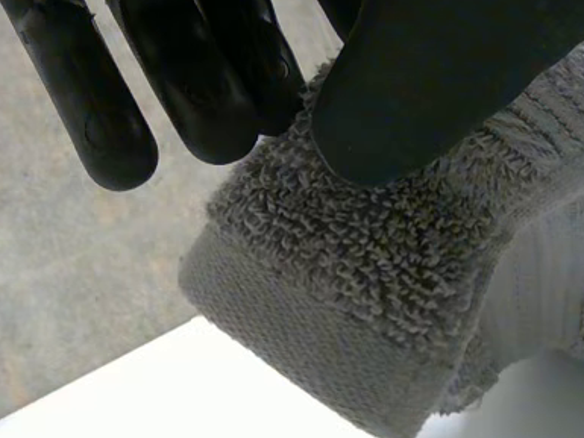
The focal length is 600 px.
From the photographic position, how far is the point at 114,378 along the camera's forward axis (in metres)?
0.599

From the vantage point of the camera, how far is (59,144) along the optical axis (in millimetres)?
610

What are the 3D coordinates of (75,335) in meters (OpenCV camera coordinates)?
(-0.231, 0.124, 0.643)

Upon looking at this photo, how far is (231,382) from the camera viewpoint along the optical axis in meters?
0.471

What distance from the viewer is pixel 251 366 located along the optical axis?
1.579 ft

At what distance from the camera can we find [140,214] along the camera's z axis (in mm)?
637

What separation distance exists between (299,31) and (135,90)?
0.189 metres

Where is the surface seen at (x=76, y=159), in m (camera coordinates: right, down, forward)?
(-0.224, -0.062, 0.616)

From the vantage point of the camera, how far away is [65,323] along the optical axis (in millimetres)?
639

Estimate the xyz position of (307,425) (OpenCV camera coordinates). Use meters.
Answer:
(0.009, 0.123, 0.367)

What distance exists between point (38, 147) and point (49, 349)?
0.701 feet

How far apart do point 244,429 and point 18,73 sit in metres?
0.423

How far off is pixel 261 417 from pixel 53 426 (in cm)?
25.4

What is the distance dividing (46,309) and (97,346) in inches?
2.63

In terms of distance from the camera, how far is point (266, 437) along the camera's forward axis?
37.5 centimetres

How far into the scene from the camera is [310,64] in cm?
65.1

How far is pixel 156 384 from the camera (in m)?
0.535
